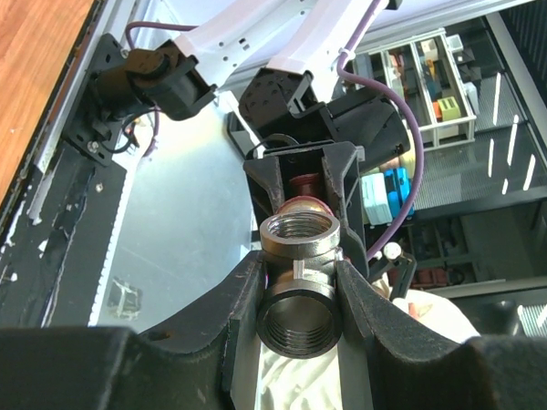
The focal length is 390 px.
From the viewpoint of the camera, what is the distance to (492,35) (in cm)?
454.4

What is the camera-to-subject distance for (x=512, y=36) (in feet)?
14.559

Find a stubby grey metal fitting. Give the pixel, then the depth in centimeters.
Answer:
(298, 256), 12.1 centimeters

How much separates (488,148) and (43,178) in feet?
15.128

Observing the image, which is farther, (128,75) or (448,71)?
(448,71)

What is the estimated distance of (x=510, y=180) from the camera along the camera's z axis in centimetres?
397.5

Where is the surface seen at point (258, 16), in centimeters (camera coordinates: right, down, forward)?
(-1.7, -22.6, 47.3)

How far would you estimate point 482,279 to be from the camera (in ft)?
12.988

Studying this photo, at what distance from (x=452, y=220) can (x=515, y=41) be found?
7.469ft

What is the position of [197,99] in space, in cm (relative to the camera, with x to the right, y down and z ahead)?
(-9.5, -13.2, 50.3)

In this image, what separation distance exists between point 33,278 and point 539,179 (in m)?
4.569

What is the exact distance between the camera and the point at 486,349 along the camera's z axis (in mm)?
32

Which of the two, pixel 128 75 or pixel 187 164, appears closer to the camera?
pixel 128 75

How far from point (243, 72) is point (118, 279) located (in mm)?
541

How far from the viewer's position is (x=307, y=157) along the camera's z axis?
0.839 feet

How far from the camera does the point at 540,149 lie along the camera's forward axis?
3894mm

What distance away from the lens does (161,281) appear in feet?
1.938

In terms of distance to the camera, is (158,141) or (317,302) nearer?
(317,302)
